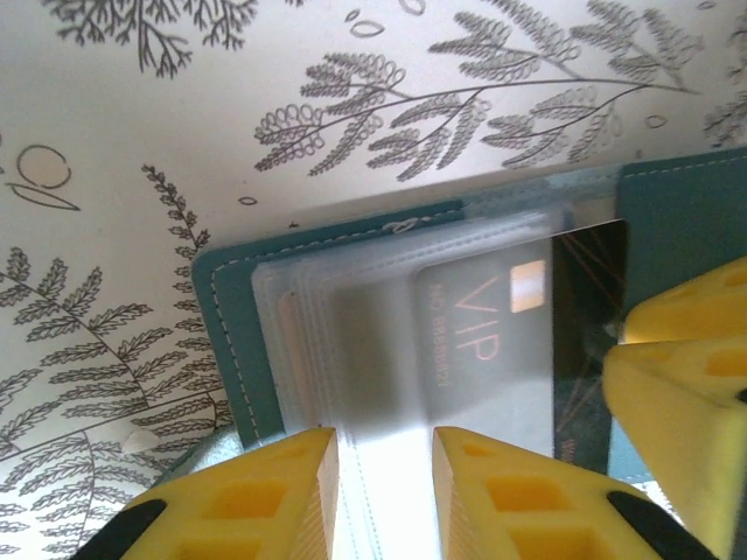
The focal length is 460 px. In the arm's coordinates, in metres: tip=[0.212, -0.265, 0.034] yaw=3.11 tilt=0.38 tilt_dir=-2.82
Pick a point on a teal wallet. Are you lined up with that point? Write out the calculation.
Teal wallet: at (222, 338)
Where the gripper would land: (369, 419)
Offset right in the image ≈ -0.029 m
Offset up in the image ≈ 0.023 m
Image right, in the arm's axes = (cos(yaw), sin(yaw)) = (cos(3.11), sin(3.11)) = (-1.000, 0.032)
Image up, in the arm's axes = (-sin(yaw), cos(yaw)) = (-0.032, -1.000)
Move = offset right * image right + offset up * image up = -0.029 * (-1.000, 0.032) + 0.023 * (-0.032, -1.000) = (0.028, -0.024) m
Target = tip + move = (0.212, -0.265) + (0.028, -0.024) = (0.240, -0.289) m
Length of the move = sqrt(0.028^2 + (-0.024)^2) = 0.037 m
Lined up (within 0.02 m)? 0.037 >= 0.02, so no
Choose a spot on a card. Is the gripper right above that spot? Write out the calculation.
Card: at (579, 303)
Where the gripper would land: (369, 419)
Offset right in the image ≈ 0.055 m
Offset up in the image ≈ 0.021 m
Image right, in the arm's axes = (cos(yaw), sin(yaw)) = (cos(3.11), sin(3.11)) = (-1.000, 0.032)
Image up, in the arm's axes = (-sin(yaw), cos(yaw)) = (-0.032, -1.000)
Move = offset right * image right + offset up * image up = 0.055 * (-1.000, 0.032) + 0.021 * (-0.032, -1.000) = (-0.056, -0.019) m
Target = tip + move = (0.212, -0.265) + (-0.056, -0.019) = (0.156, -0.284) m
Length of the move = sqrt((-0.056)^2 + (-0.019)^2) = 0.059 m
Lined up (within 0.02 m)? 0.059 >= 0.02, so no
